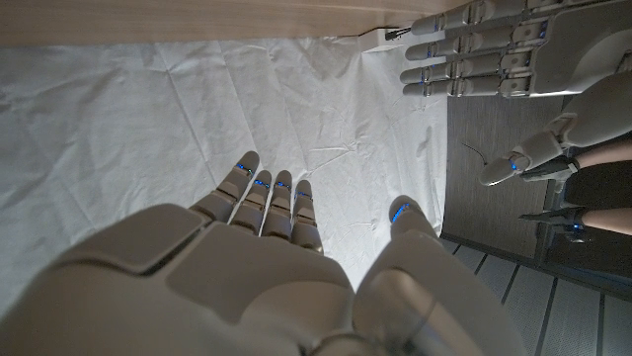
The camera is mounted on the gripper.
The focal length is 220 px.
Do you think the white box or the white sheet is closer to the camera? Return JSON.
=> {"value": "white sheet"}
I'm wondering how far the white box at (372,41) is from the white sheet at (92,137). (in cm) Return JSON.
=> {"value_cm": 68.1}
